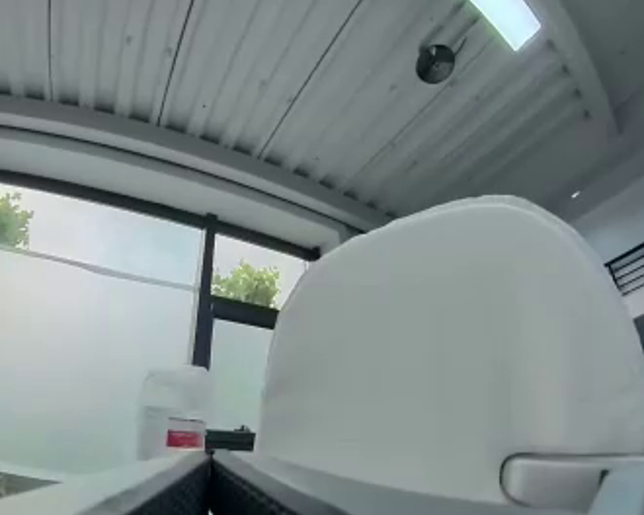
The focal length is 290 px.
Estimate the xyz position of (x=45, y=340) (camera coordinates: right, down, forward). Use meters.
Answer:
(-1.370, 0.399, 1.004)

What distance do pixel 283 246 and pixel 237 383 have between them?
1.125 m

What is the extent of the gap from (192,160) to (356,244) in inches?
69.49

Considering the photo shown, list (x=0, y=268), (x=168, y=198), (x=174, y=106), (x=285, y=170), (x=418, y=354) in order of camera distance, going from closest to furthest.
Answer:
(x=418, y=354)
(x=0, y=268)
(x=174, y=106)
(x=168, y=198)
(x=285, y=170)

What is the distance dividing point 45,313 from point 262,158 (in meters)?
1.718

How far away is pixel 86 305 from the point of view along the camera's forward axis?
4.026 feet

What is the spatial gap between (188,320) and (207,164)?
0.999 m

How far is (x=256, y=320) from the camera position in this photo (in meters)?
1.846

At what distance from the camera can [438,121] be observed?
1.971 m

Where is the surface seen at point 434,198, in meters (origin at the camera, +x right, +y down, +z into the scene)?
(0.934, -0.492, 2.584)

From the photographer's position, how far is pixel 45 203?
1.318 m

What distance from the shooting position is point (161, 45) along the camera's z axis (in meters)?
1.259

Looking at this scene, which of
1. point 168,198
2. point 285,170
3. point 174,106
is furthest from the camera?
point 285,170

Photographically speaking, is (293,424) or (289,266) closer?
(293,424)

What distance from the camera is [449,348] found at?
0.199 metres

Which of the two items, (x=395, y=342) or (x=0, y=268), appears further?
(x=0, y=268)

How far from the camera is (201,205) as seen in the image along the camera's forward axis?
1.891 meters

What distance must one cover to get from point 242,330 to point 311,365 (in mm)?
1687

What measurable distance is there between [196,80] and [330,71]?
29.45 inches

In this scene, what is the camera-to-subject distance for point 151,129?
1573 mm

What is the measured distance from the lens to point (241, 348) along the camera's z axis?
175.2 cm

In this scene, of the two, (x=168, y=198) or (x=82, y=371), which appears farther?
(x=168, y=198)

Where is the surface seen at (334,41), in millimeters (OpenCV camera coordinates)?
(140, -1126, 1477)
